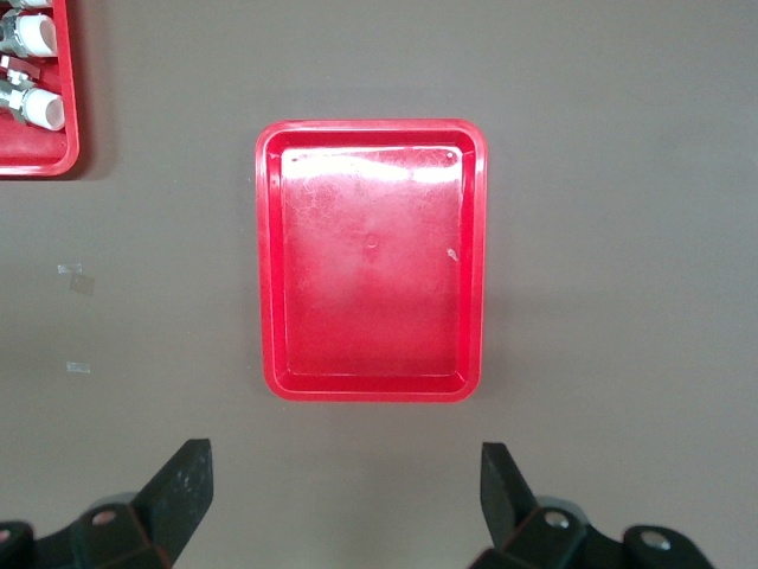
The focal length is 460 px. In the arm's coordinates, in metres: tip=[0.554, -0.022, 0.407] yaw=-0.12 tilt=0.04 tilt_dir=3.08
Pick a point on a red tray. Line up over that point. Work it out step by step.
Red tray: at (372, 206)
Where the gripper would land: (384, 295)
Offset right in the picture ~ -0.013 m
Offset up in the picture ~ 0.108 m
Picture right, in the arm's axes = (cos(yaw), sin(yaw)) = (cos(-0.12), sin(-0.12)) = (0.993, -0.120)
Picture up, in the arm's axes = (-sin(yaw), cos(yaw)) = (0.120, 0.993)
Move = offset right * picture right + offset up * picture up = -0.013 * (0.993, -0.120) + 0.108 * (0.120, 0.993) = (0.000, 0.109) m
Goal = tip + move = (0.554, -0.022) + (0.000, 0.109) = (0.554, 0.087) m
Length of the move = sqrt(0.000**2 + 0.109**2) = 0.109 m
Lined up already (within 0.02 m)? 0.109 >= 0.02, so no
